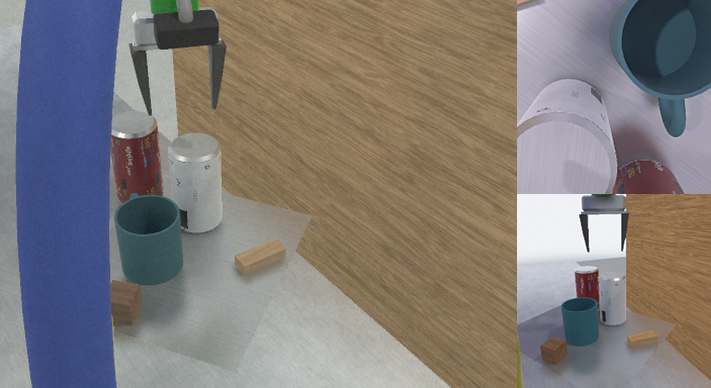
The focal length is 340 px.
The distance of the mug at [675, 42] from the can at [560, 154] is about 0.158m.
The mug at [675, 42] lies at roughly 0.292m from the camera.
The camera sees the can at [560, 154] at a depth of 0.181m.
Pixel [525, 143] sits 0.179m from the camera.
